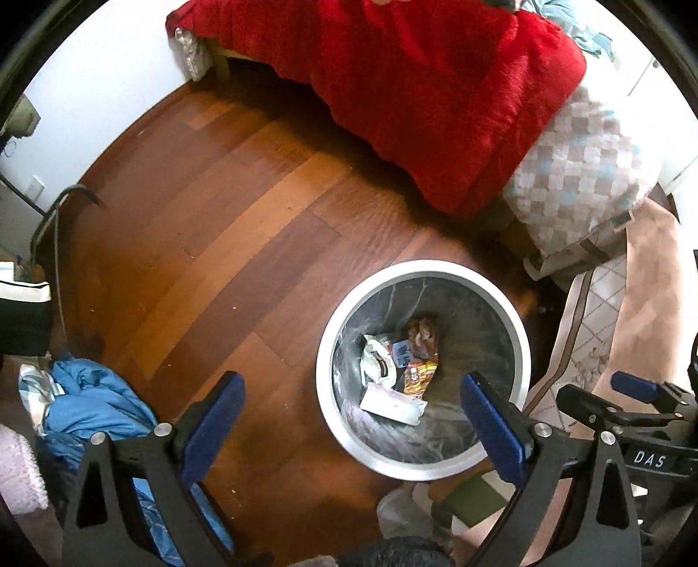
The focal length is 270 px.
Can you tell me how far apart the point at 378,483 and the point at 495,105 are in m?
0.717

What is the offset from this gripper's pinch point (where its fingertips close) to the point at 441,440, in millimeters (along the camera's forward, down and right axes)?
(166, 153, 118)

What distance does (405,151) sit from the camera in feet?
1.662

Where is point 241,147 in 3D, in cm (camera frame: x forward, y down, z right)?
(67.7, -45.5, -33.6)

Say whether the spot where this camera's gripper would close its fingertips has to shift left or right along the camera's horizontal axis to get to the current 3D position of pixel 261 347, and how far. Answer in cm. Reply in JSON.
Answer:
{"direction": "left", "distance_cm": 18.6}

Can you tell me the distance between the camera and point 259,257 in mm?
578

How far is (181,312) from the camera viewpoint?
1.761ft

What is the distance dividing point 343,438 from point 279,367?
30.7 cm

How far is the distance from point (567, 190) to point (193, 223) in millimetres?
822

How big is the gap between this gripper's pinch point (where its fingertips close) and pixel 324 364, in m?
0.138

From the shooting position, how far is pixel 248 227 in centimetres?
59.8

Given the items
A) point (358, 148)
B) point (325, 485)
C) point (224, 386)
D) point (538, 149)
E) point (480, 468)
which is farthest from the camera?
point (358, 148)

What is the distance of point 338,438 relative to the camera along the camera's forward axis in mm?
239

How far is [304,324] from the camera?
539mm

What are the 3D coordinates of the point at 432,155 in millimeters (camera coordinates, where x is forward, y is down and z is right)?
(461, -281, 161)

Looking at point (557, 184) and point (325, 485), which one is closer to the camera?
point (557, 184)

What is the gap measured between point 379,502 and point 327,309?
434 millimetres

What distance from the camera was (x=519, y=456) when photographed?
5.7cm

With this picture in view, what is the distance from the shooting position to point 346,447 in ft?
0.779

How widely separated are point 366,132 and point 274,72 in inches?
29.54

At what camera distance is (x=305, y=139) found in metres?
0.683

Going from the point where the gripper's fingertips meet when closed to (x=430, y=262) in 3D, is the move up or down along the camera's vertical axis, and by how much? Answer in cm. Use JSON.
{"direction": "up", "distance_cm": 7.3}

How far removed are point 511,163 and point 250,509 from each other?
0.861 m

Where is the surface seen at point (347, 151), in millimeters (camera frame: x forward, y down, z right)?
(669, -403, -9)

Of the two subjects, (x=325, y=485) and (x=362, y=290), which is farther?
(x=325, y=485)

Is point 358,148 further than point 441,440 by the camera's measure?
Yes

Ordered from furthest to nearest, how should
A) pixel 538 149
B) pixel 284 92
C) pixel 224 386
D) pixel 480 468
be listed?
pixel 284 92 > pixel 538 149 > pixel 480 468 > pixel 224 386
